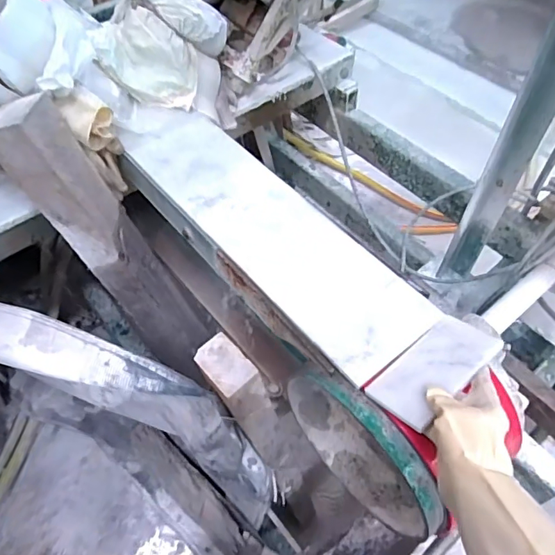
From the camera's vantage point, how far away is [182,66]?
2.652 ft

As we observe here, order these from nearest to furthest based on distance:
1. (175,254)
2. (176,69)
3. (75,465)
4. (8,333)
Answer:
(8,333)
(176,69)
(175,254)
(75,465)

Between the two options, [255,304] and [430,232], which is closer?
[255,304]

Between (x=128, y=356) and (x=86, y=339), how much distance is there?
0.255 ft

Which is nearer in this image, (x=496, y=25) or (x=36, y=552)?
(x=36, y=552)

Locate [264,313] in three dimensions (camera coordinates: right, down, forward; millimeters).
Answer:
(-17, 46, 625)

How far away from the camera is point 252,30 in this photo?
0.914 meters

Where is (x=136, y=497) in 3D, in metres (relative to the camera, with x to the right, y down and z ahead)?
(-0.339, 0.527, 1.161)

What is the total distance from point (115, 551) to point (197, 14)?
111.2 centimetres

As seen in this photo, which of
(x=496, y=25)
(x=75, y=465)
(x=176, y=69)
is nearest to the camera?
(x=176, y=69)

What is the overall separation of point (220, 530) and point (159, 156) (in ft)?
2.534

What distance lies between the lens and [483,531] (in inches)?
14.28

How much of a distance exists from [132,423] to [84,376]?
50.0cm

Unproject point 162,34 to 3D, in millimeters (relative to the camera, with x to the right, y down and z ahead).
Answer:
(-187, -395, 786)

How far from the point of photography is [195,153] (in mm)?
762

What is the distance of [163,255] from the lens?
1.013 m

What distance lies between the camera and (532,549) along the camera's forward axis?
325 mm

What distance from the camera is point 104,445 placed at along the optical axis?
3.966 ft

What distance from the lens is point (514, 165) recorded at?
2.682 ft

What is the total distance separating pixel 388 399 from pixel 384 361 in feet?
0.182

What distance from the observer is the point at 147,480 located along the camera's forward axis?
1.175m

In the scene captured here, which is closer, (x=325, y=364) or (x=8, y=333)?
(x=325, y=364)

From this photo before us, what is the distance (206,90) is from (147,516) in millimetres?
949
